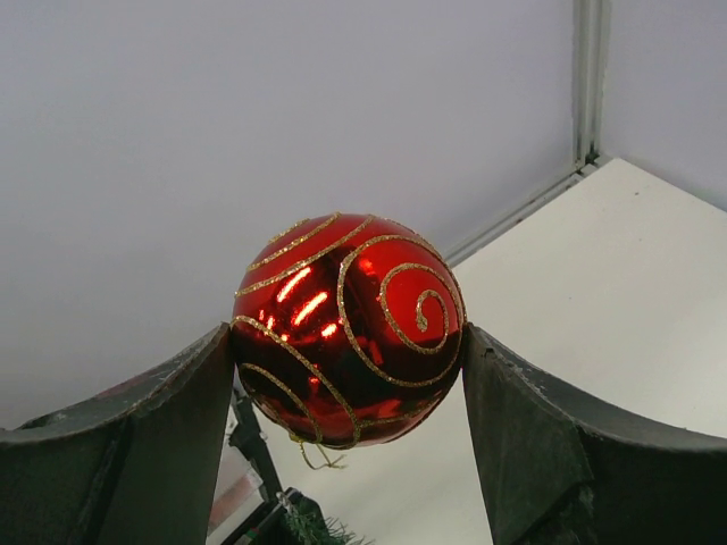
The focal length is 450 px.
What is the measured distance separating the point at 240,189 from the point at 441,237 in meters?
0.352

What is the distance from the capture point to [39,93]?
0.386 metres

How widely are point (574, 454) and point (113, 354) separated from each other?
0.645 meters

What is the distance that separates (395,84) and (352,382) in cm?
49.6

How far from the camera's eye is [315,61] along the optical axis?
479 millimetres

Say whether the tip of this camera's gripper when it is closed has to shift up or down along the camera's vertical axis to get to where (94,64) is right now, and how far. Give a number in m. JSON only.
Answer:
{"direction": "up", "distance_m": 0.209}

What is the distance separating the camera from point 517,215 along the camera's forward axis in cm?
74.5

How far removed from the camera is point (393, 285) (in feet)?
0.403

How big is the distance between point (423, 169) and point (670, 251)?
13.82 inches

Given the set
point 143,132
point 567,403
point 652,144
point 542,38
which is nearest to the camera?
point 567,403

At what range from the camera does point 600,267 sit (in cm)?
61.2

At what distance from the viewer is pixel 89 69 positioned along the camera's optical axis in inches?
15.42

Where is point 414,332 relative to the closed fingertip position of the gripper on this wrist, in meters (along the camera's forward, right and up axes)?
(-0.027, 0.018, 0.005)

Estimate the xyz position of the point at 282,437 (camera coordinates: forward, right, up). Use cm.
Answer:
(61.9, -11.3, -22.5)

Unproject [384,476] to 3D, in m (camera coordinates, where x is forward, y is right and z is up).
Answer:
(0.543, 0.026, -0.245)

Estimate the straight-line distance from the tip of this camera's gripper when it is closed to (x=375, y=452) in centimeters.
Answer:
46.3

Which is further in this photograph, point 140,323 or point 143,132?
point 140,323

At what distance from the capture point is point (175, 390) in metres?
0.092

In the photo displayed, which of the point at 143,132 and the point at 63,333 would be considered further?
the point at 63,333

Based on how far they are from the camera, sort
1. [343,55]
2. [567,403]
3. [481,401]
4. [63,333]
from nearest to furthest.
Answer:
1. [567,403]
2. [481,401]
3. [343,55]
4. [63,333]

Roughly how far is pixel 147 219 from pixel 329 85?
257 millimetres

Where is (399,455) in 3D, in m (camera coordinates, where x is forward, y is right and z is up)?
(0.552, 0.045, -0.224)

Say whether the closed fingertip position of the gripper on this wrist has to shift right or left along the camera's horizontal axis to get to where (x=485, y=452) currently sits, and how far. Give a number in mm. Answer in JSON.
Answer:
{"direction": "right", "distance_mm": 36}

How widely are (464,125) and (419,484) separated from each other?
1.556 feet

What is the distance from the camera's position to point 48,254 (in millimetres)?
474

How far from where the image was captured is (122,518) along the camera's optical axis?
0.072m
